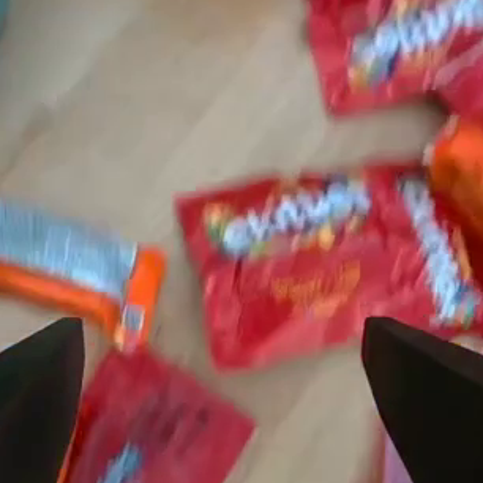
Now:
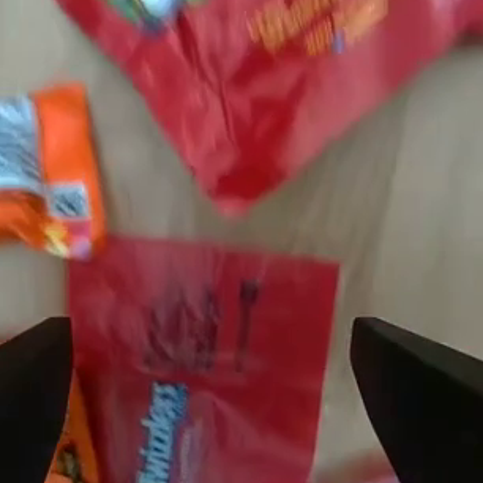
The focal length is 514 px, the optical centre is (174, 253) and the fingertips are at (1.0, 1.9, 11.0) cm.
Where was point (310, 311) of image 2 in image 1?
[231, 443]
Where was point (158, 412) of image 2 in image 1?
[121, 460]
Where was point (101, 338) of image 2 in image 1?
[110, 399]
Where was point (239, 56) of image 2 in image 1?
[260, 293]
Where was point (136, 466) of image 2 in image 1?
out of view
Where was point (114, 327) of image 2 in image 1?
[121, 397]
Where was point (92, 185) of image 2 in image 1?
[148, 314]
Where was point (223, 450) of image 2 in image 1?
out of view
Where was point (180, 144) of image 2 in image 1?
[211, 319]
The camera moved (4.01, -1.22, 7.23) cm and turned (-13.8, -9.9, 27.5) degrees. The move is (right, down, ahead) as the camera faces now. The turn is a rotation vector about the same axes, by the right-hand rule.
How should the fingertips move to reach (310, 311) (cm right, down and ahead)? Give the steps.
Same point in image 1: (231, 443)
Lens distortion: small
Corrected for the turn = (231, 443) rotated by (13.8, 9.9, -27.5) degrees = (369, 253)
Disparity in x = 369 - 310 = 59 px
Pixels from centre = 369 - 174 = 195 px
Depth = (focal length × move right - pixels from centre × move ahead) / disparity = (514 × 4.01 - 195 × 7.23) / 59 = (2061.14 - 1409.85) / 59 = 651.29 / 59 = 11.0 cm
Right of the camera = (x - centre x) × depth / focal length = (310 - 174) × 11.0 / 514 = 2.9 cm
Down from the camera = (y - centre y) × depth / focal length = (311 - 253) × 11.0 / 514 = 1.2 cm
Offset = (right, down, depth) - fingertips = (2.9, 1.2, 11.0) - (1.0, 1.9, 11.0) = (1.9, -0.7, 0.0) cm
Is that point where the fingertips would close? yes
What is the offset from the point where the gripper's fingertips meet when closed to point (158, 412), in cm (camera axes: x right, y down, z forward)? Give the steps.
Same point in image 1: (121, 460)
Lens distortion: small
Corrected for the turn = (121, 460) rotated by (13.8, 9.9, -27.5) degrees = (276, 313)
Disparity in x = 276 - 158 = 118 px
Pixels from centre = 276 - 174 = 102 px
Depth = (focal length × move right - pixels from centre × move ahead) / disparity = (514 × 4.01 - 102 × 7.23) / 118 = (2061.14 - 737.46) / 118 = 1323.68 / 118 = 11.2 cm
Right of the camera = (x - centre x) × depth / focal length = (158 - 174) × 11.2 / 514 = -0.3 cm
Down from the camera = (y - centre y) × depth / focal length = (412 - 253) × 11.2 / 514 = 3.5 cm
Offset = (right, down, depth) - fingertips = (-0.3, 3.5, 11.2) - (1.0, 1.9, 11.0) = (-1.3, 1.6, 0.2) cm
Is that point where the fingertips would close? maybe
